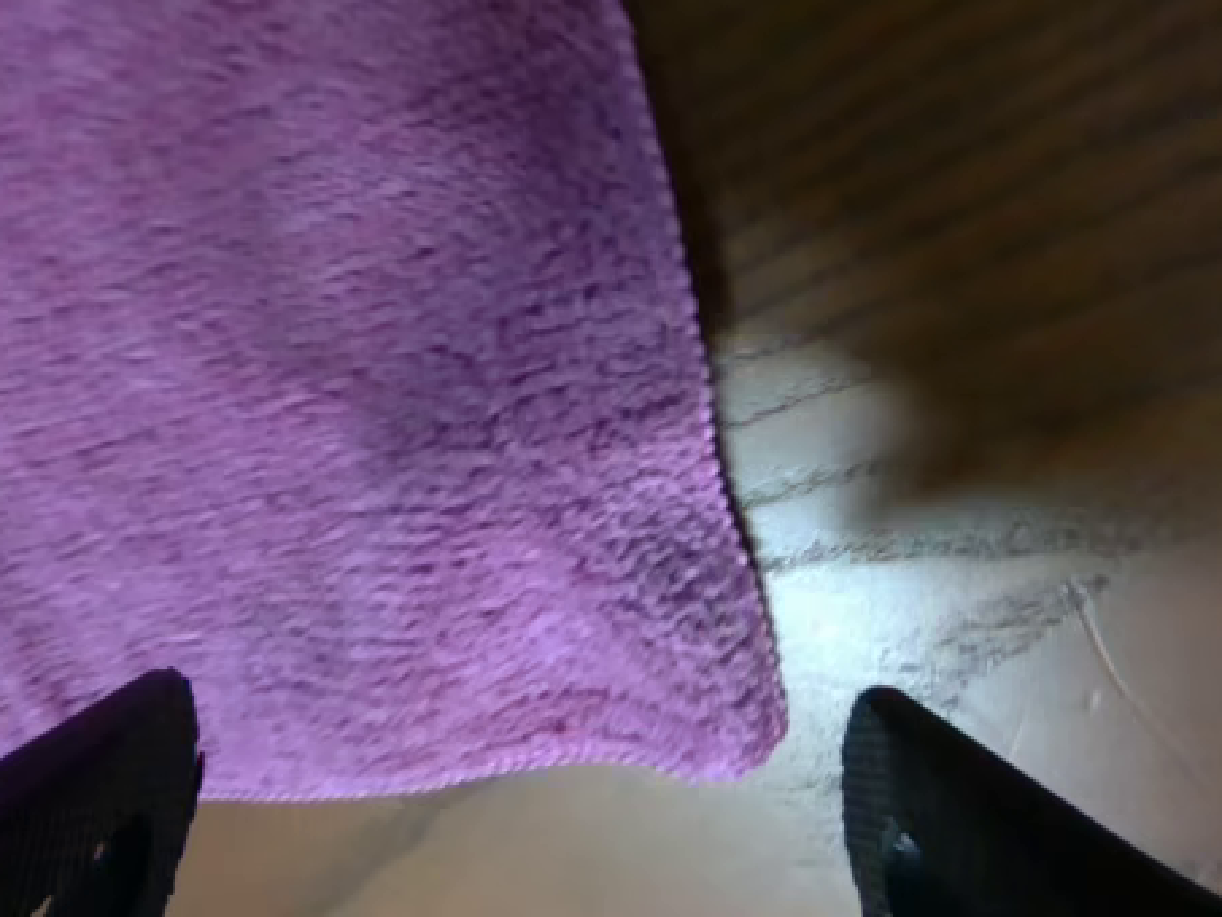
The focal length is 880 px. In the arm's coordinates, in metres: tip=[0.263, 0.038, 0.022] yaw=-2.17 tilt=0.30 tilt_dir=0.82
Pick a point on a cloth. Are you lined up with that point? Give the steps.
Cloth: at (187, 360)
Spot straight below the gripper: (585, 592)
Offset right in the picture ≈ -0.064 m
Offset up in the picture ≈ 0.028 m
Picture right, in the arm's axes = (cos(yaw), sin(yaw)) = (cos(-2.17), sin(-2.17)) = (-0.564, -0.826)
Picture up, in the arm's axes = (-sin(yaw), cos(yaw)) = (0.826, -0.564)
Move = offset right · picture right + offset up · picture up = -0.064 · (-0.564, -0.826) + 0.028 · (0.826, -0.564) = (0.059, 0.037) m
New position = tip + move = (0.263, 0.038) + (0.059, 0.037) = (0.322, 0.075) m
Distance to move = √(0.059² + 0.037²) = 0.070 m
Lined up (within 0.02 m)? 0.070 ≥ 0.02, so no
